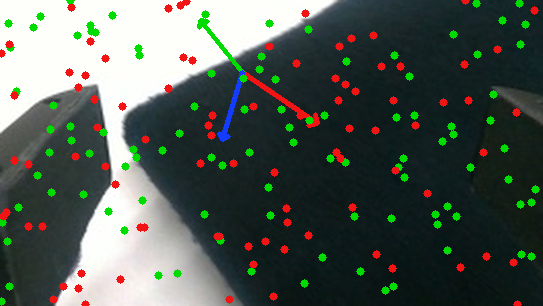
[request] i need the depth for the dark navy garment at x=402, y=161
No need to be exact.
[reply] 15 cm
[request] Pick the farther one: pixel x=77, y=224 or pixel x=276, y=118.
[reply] Pixel x=276, y=118
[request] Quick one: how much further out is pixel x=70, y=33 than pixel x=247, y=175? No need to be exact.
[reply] 2 cm
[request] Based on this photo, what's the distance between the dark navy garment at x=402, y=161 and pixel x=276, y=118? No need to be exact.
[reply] 4 cm
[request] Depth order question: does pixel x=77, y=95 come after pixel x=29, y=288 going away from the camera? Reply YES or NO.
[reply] YES
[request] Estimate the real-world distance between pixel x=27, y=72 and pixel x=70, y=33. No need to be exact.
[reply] 2 cm
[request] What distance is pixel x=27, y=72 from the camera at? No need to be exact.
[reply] 15 cm
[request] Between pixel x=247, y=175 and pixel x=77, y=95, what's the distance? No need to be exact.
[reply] 6 cm
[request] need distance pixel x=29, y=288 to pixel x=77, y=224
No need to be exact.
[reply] 2 cm
